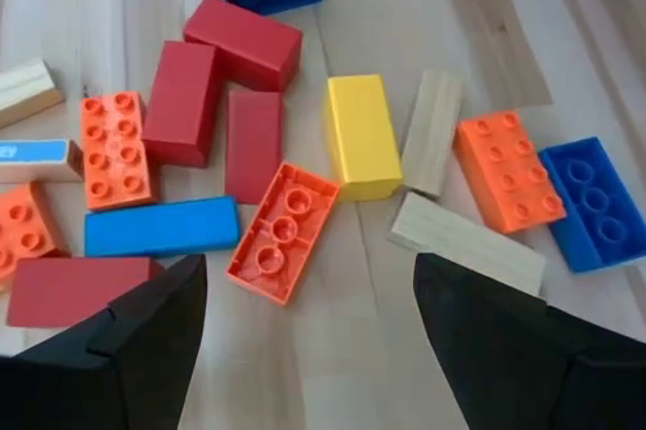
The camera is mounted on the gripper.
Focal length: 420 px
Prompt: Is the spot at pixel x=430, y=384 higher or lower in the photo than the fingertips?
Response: lower

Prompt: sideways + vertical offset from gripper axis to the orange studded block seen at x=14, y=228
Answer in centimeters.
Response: left by 13.4 / down by 2.5

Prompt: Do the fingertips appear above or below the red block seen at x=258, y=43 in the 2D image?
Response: below

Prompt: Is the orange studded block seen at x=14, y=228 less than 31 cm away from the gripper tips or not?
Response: yep

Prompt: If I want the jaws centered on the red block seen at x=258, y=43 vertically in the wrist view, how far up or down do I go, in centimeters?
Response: up by 5.9

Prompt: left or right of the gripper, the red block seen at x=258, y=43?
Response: left

